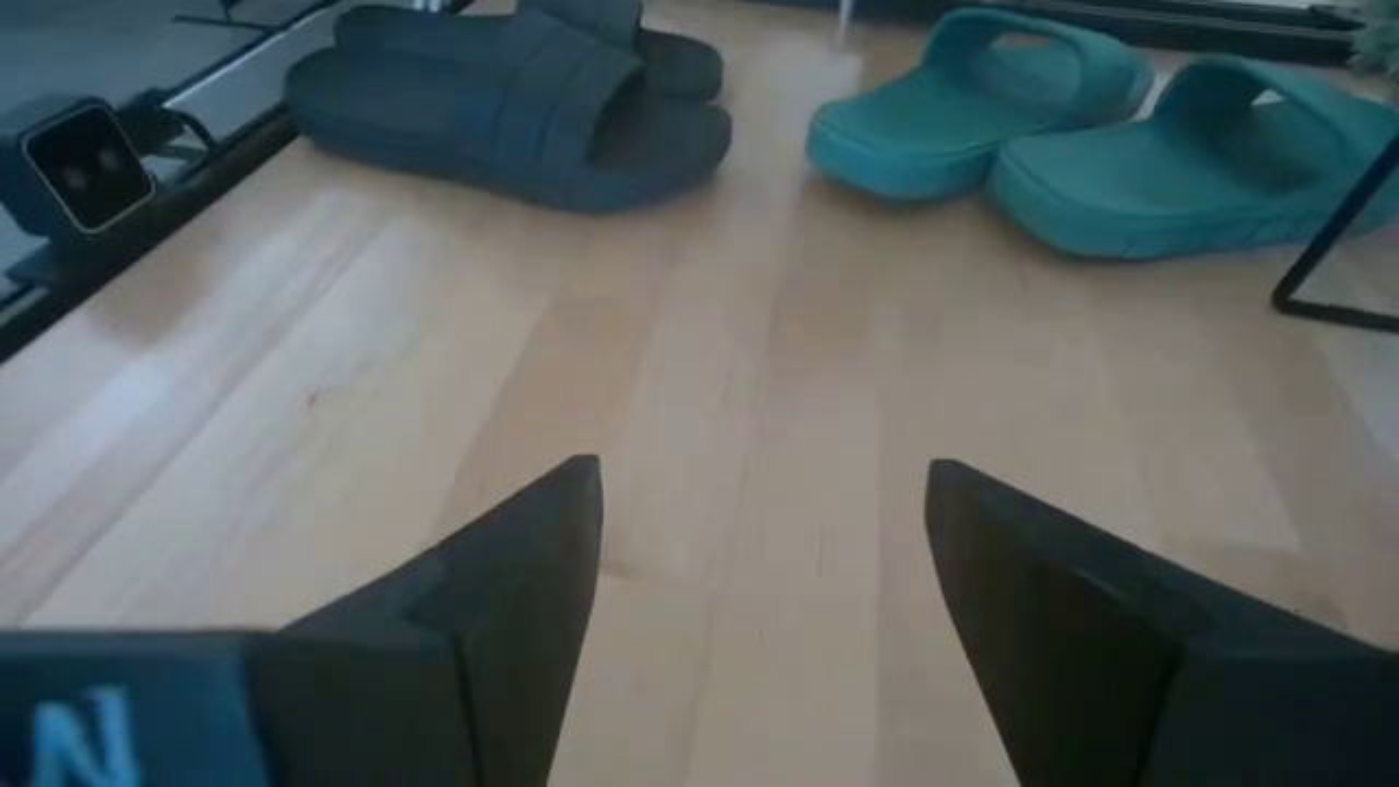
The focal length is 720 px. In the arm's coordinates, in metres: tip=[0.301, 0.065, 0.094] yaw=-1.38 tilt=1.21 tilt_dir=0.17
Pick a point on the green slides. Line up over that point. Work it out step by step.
Green slides: at (1137, 132)
Where the gripper would land: (726, 783)
Error right in the picture ≈ 0.226 m
Error up in the picture ≈ 0.309 m
Picture right, in the arm's axes = (cos(yaw), sin(yaw)) = (cos(-1.38), sin(-1.38)) = (0.190, -0.982)
Picture up, in the arm's axes = (-sin(yaw), cos(yaw)) = (0.982, 0.190)
Move = error right · picture right + error up · picture up = 0.226 · (0.190, -0.982) + 0.309 · (0.982, 0.190) = (0.346, -0.163) m
Target = tip + move = (0.301, 0.065) + (0.346, -0.163) = (0.647, -0.098) m
Distance to move = √(0.346² + (-0.163)²) = 0.382 m
Lined up to begin with (within 0.02 m)? 0.382 ≥ 0.02, so no
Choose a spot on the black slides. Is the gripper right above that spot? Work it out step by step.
Black slides: at (514, 99)
Where the gripper would land: (726, 783)
Error right in the picture ≈ -0.098 m
Error up in the picture ≈ 0.277 m
Picture right, in the arm's axes = (cos(yaw), sin(yaw)) = (cos(-1.38), sin(-1.38)) = (0.190, -0.982)
Picture up, in the arm's axes = (-sin(yaw), cos(yaw)) = (0.982, 0.190)
Move = error right · picture right + error up · picture up = -0.098 · (0.190, -0.982) + 0.277 · (0.982, 0.190) = (0.253, 0.149) m
Target = tip + move = (0.301, 0.065) + (0.253, 0.149) = (0.554, 0.214) m
Distance to move = √(0.253² + 0.149²) = 0.294 m
Lined up (within 0.02 m)? 0.294 ≥ 0.02, so no
